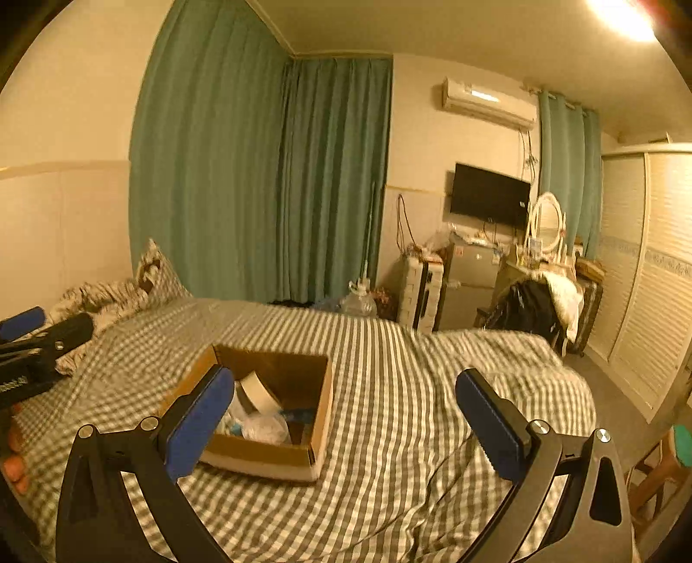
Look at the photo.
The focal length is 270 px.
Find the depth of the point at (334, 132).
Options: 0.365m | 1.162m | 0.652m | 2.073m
2.073m

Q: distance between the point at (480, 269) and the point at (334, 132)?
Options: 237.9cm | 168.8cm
168.8cm

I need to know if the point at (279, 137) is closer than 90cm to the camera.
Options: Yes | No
No

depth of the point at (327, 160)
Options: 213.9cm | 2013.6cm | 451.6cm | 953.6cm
213.9cm

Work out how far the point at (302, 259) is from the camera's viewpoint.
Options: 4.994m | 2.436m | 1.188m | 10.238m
2.436m

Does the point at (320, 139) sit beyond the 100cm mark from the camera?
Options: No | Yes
Yes

